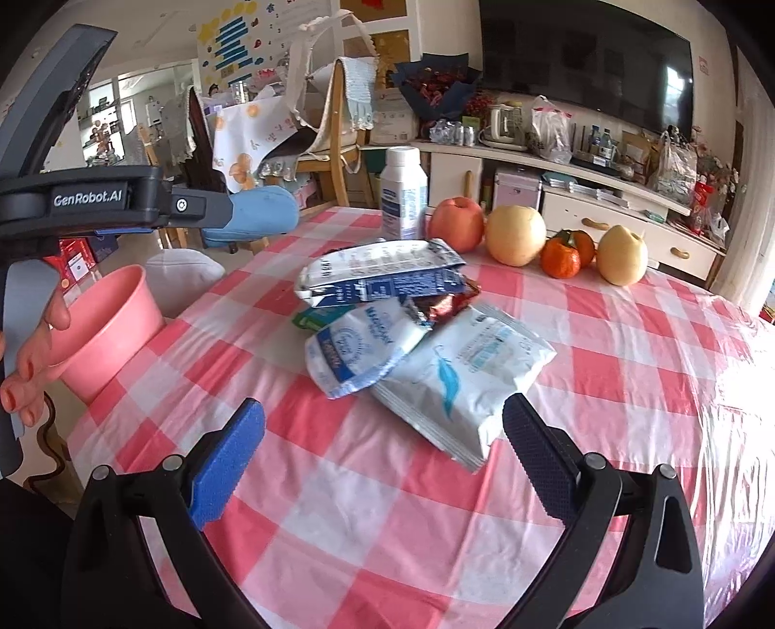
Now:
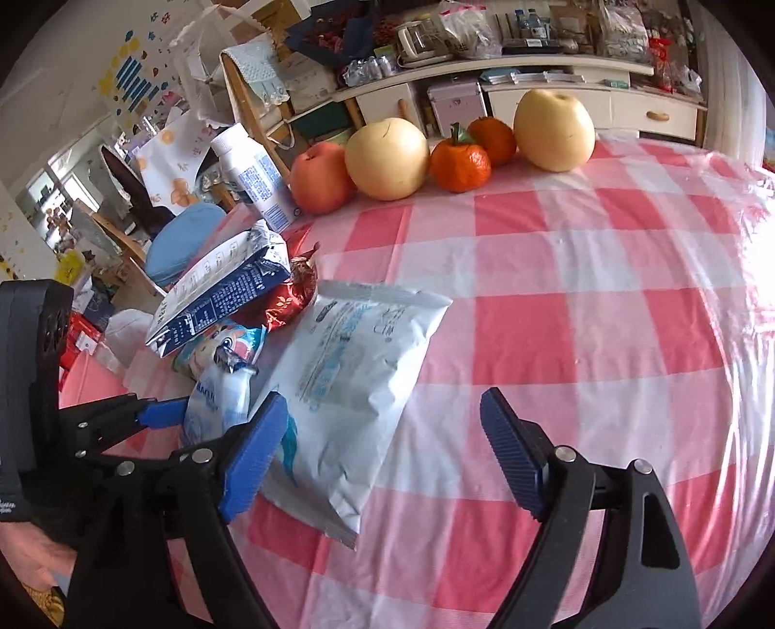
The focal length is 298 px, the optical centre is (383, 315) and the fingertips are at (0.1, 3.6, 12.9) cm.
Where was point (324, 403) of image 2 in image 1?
[480, 370]
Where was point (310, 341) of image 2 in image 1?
[471, 331]
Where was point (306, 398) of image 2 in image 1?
[466, 363]
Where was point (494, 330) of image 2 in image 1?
[582, 366]
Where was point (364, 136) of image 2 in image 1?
[514, 213]
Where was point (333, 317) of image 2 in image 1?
[490, 324]
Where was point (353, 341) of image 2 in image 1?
[506, 344]
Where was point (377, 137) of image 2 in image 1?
[524, 219]
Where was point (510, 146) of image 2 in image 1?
[590, 257]
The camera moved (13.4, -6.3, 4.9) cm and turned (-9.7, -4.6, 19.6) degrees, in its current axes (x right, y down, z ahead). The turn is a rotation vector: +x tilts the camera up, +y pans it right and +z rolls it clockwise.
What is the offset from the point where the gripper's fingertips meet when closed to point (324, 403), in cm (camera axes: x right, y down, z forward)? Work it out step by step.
In image 1: (480, 370)
Lens distortion: too large to triangulate
Depth by eye ≈ 14.3 cm
Right of the camera ≈ -3.0 cm
Down from the camera ≈ 4.4 cm
Offset = (right, down, depth) − fingertips = (-3.0, 4.4, 14.3) − (0.1, 3.6, 12.9) = (-3.1, 0.8, 1.4) cm
Is that point where the fingertips would close? maybe
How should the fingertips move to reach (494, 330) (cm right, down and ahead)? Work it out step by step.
In image 1: (582, 366)
Lens distortion: too large to triangulate
Depth by eye ≈ 15.6 cm
Right of the camera ≈ 6.1 cm
Down from the camera ≈ 0.8 cm
Offset = (right, down, depth) − fingertips = (6.1, 0.8, 15.6) − (0.1, 3.6, 12.9) = (6.0, -2.8, 2.7) cm
Is that point where the fingertips would close? no
